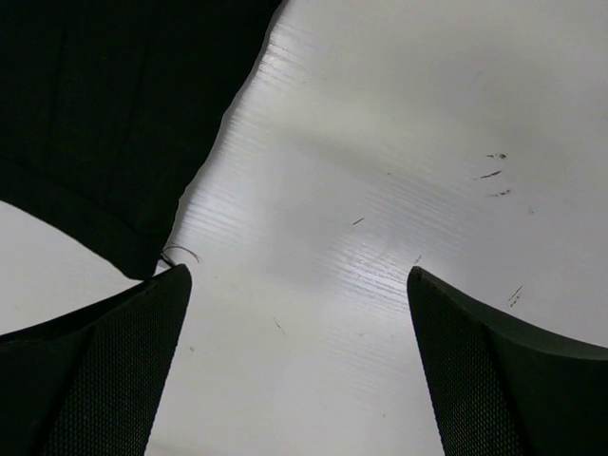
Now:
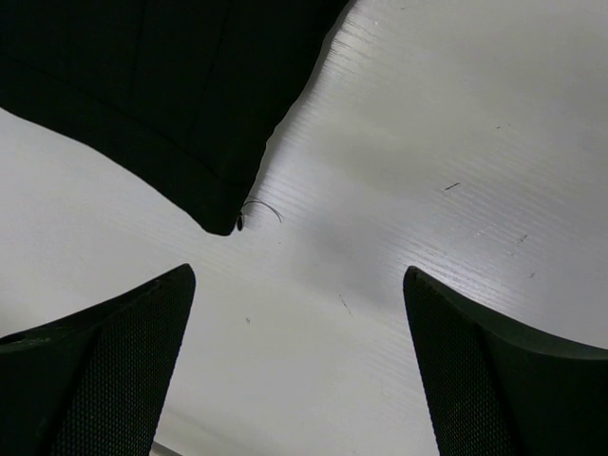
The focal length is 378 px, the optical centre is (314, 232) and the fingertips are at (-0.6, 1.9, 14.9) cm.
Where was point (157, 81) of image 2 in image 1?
[73, 144]
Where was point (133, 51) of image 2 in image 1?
[49, 119]
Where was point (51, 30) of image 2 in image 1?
out of view
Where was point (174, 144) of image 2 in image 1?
[92, 201]
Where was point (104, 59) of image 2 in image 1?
[20, 125]
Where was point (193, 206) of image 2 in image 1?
[113, 255]
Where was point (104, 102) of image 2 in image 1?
[20, 163]
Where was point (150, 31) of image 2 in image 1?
[66, 101]
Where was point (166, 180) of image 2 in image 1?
[86, 233]
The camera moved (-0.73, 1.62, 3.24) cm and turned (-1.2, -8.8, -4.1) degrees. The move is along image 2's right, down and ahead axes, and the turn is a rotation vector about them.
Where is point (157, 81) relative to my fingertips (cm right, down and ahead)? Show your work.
Match in image 1: (73, 144)
Lens distortion: small
Without the rotation = (73, 144) rotated by (1.2, 8.8, 4.1) degrees = (153, 129)
Disparity in y = 129 - 81 = 48 px
Pixels from centre = 129 - 232 = -103 px
Depth = (focal length · move down - pixels from centre · move ahead) / disparity = (378 · 1.62 - (-103) · 3.24) / 48 = (612.36 - (-333.72)) / 48 = 946.08 / 48 = 19.7 cm
Right of the camera ≈ -8.3 cm
Down from the camera ≈ -8.1 cm
Offset = (right, down, depth) - fingertips = (-8.3, -8.1, 19.7) - (-0.6, 1.9, 14.9) = (-7.7, -10.0, 4.8) cm
Would closing now pinch that exact spot? no
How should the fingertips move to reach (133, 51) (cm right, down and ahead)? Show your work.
Match in image 1: (49, 119)
Lens distortion: small
Without the rotation = (49, 119) rotated by (1.2, 8.8, 4.1) degrees = (134, 105)
Disparity in y = 105 - 51 = 54 px
Pixels from centre = 105 - 232 = -127 px
Depth = (focal length · move down - pixels from centre · move ahead) / disparity = (378 · 1.62 - (-127) · 3.24) / 54 = (612.36 - (-411.48)) / 54 = 1023.84 / 54 = 19.0 cm
Right of the camera ≈ -9.3 cm
Down from the camera ≈ -9.3 cm
Offset = (right, down, depth) - fingertips = (-9.3, -9.3, 19.0) - (-0.6, 1.9, 14.9) = (-8.7, -11.2, 4.1) cm
Would closing now pinch that exact spot? no
